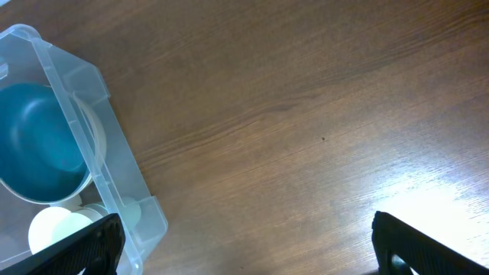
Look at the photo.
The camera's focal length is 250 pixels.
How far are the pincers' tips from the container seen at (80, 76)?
About 43.6 cm
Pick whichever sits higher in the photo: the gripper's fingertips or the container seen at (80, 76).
The container seen at (80, 76)
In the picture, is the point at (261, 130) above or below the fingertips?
Above
